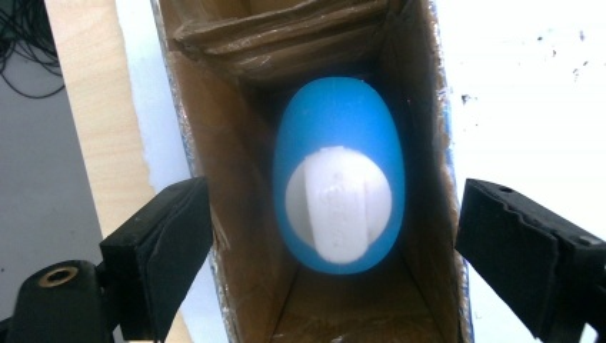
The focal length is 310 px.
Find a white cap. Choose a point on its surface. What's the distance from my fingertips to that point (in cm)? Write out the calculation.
Where the fingertips would meet: at (329, 192), depth ≈ 11.4 cm
White cap: at (338, 189), depth ≈ 8.8 cm
Forward = object depth - fingertip depth = 8.8 - 11.4 = -2.6 cm
Right of the fingertips ≈ 0.0 cm
Down from the fingertips ≈ -0.3 cm
Distance = sqrt(forward^2 + right^2 + down^2) = sqrt((-2.6)^2 + 0.0^2 + (-0.3)^2) = 2.6 cm
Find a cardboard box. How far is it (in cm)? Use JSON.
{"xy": [249, 47], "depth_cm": 16.3}
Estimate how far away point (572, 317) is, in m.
0.063
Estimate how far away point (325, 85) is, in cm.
13.0
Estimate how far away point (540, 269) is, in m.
0.065
